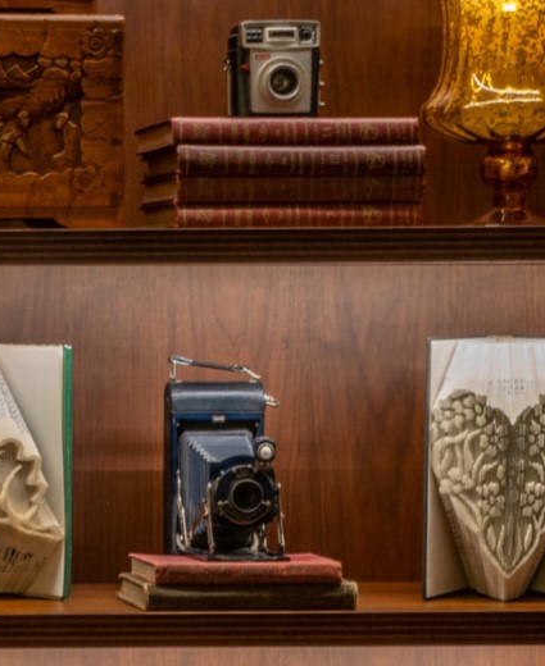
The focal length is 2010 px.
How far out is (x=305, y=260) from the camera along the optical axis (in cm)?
211

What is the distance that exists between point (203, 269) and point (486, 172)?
37cm

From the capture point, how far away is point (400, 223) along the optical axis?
217cm

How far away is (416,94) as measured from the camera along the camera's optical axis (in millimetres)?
2465

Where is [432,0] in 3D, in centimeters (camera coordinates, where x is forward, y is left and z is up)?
(247, -20, 41)

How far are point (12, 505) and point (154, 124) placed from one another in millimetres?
465

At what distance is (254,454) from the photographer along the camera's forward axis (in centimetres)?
219

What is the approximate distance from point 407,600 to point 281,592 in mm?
180

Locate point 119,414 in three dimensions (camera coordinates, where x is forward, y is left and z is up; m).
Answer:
(2.42, 0.18, -0.10)

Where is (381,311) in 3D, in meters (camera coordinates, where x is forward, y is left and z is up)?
(2.45, -0.13, 0.03)

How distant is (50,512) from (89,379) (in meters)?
0.27

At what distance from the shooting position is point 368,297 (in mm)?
2450

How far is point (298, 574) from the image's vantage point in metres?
2.11

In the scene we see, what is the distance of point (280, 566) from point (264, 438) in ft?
0.60

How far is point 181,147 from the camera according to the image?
7.03 feet

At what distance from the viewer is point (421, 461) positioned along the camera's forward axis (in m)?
2.46

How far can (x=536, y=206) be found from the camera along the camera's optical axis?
2.49 meters
